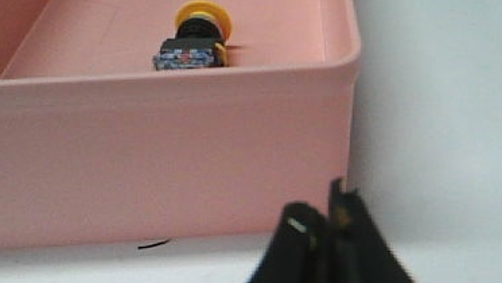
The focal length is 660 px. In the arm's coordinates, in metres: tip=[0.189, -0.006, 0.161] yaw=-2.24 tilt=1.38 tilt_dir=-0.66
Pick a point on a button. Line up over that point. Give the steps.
Button: at (194, 35)
Spot straight below the gripper: below the image
Gap right in the image ≈ -0.091 m
Gap up in the image ≈ 0.296 m
Image right, in the arm's axes = (cos(yaw), sin(yaw)) = (cos(-2.24), sin(-2.24)) = (-0.620, -0.784)
Image up, in the arm's axes = (-sin(yaw), cos(yaw)) = (0.784, -0.620)
Move = gap right × image right + gap up × image up = -0.091 × (-0.620, -0.784) + 0.296 × (0.784, -0.620) = (0.288, -0.112) m
Target = tip + move = (0.189, -0.006) + (0.288, -0.112) = (0.477, -0.118) m
Length of the move = √(0.288² + (-0.112)²) = 0.309 m
Lined up before moving (within 0.02 m)? 0.309 ≥ 0.02, so no
